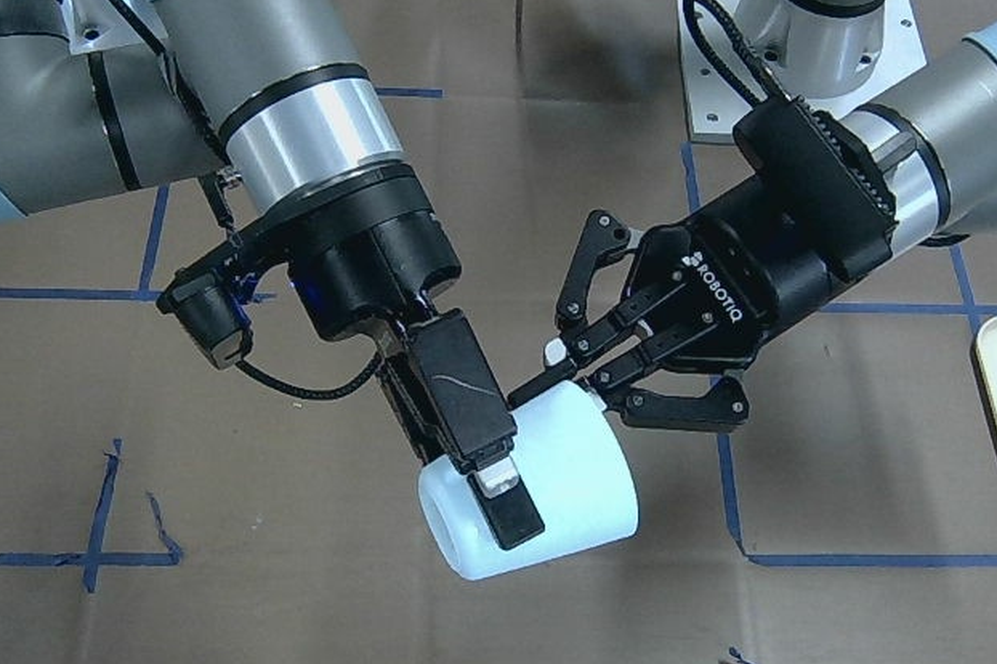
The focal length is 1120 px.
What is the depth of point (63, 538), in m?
0.85
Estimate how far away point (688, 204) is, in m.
1.04
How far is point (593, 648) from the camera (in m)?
0.82
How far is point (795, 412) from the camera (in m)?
0.94
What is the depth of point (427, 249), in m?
0.50
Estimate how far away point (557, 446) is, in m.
0.51
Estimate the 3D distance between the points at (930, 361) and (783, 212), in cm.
49.6
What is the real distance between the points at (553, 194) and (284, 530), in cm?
40.1
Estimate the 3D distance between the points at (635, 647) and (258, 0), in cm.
53.2
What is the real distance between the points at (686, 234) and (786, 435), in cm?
40.8
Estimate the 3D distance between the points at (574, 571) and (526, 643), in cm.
6.7
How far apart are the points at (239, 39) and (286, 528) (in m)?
0.45
